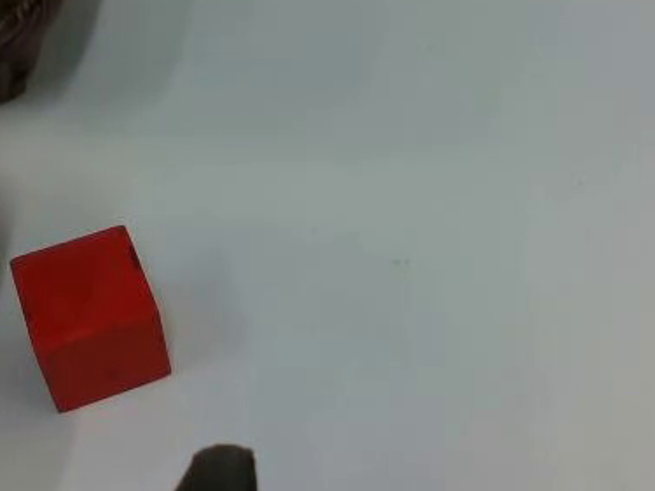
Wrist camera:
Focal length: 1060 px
How far into the scene is the red cube near (91,317), counting from the camera? About 40.8 centimetres from the camera.
Estimate the distance from the camera to the spot at (142,373). The camera is 43.8 centimetres from the spot at (142,373).
What's the distance to the spot at (348,331) from the camera position? That's 46.1 centimetres.
Is the spot at (489,196) more remote from the camera than the spot at (102,383)? Yep
Roughly how far is the red cube near (91,317) from the spot at (142,373) in the actual scene? Around 4.2 centimetres, point to point.
